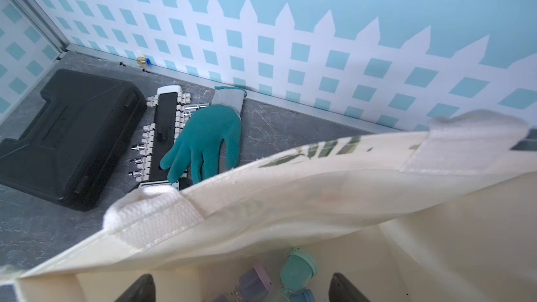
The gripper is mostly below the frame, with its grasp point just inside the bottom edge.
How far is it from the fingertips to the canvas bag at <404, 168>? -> 4 inches
